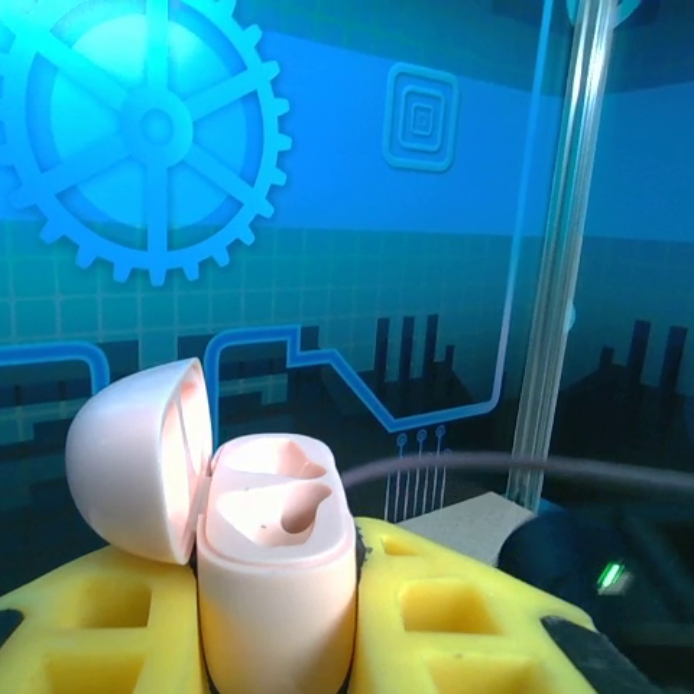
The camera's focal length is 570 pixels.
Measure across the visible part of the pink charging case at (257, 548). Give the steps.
True size ≈ 4.7 cm
Edges: (124, 379), (349, 665)
Apparent size = sqrt((349 - 124)^2 + (665 - 379)^2) = 364 px
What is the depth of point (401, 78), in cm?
64.5
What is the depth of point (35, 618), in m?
0.06
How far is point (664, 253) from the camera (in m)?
0.72
